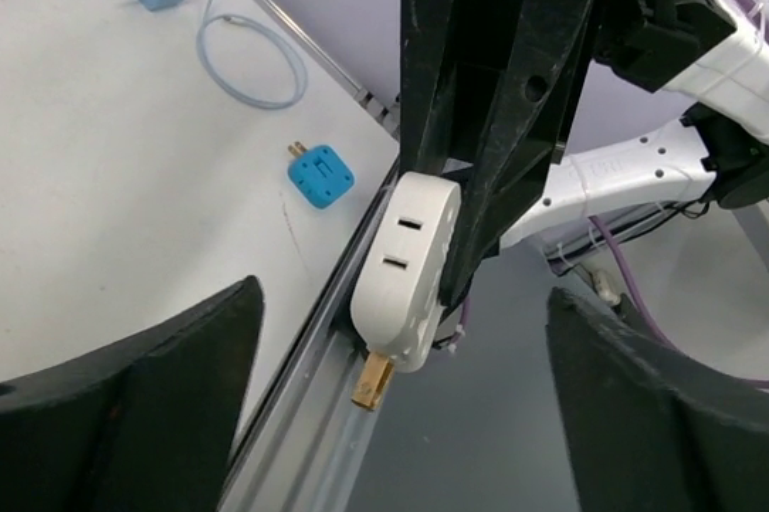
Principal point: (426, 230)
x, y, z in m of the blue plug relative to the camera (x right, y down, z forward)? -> (-0.108, -0.055, 0.565)
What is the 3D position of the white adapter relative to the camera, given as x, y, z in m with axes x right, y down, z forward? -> (-0.006, 0.008, 0.156)
